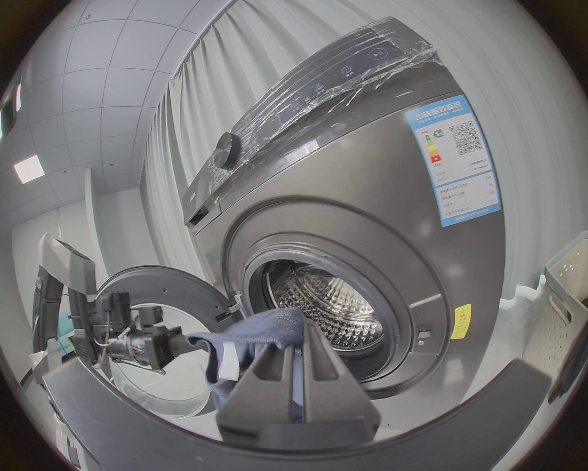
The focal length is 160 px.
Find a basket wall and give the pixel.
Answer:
(566,307)

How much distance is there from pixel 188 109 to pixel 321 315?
5.978ft

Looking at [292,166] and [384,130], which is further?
[292,166]

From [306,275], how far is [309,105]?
1.889 ft

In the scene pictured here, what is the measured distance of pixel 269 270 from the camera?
36.1cm

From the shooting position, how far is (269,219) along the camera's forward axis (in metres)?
0.239

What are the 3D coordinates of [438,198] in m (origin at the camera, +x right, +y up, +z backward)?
(0.131, 0.033, -0.111)

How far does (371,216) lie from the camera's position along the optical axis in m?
0.153

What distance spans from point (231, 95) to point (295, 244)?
1.178 meters

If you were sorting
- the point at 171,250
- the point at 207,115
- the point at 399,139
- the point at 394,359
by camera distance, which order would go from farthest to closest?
the point at 171,250, the point at 207,115, the point at 394,359, the point at 399,139

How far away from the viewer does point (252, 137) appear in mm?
198

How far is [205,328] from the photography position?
316 millimetres

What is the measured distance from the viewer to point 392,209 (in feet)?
0.456

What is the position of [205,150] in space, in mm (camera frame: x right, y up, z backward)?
(-669, 639, -1020)

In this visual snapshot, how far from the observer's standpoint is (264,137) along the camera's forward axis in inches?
7.21

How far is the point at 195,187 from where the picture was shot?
13.27 inches

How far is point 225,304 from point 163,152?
5.898ft

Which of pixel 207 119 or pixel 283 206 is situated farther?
pixel 207 119
